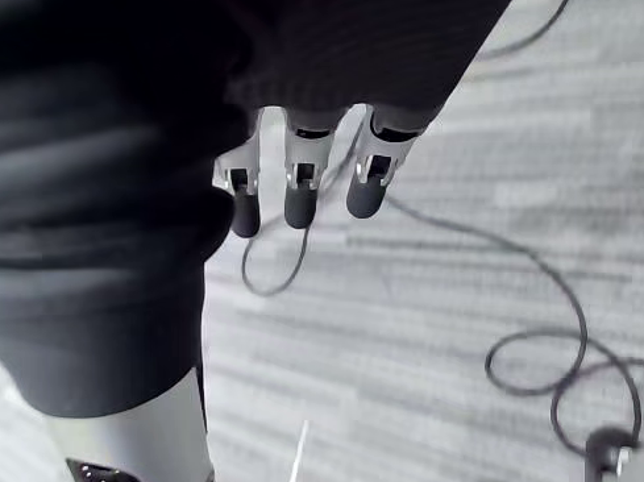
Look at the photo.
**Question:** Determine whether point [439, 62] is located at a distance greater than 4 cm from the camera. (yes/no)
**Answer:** Yes

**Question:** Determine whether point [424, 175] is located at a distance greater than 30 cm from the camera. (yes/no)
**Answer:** Yes

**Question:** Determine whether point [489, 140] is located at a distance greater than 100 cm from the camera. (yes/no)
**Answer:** No

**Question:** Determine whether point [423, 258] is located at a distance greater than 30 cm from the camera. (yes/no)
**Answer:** Yes

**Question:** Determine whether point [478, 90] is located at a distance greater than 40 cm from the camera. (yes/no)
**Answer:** Yes

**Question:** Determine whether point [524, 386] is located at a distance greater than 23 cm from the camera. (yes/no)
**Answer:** Yes

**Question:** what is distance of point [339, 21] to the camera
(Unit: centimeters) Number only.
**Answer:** 6.7

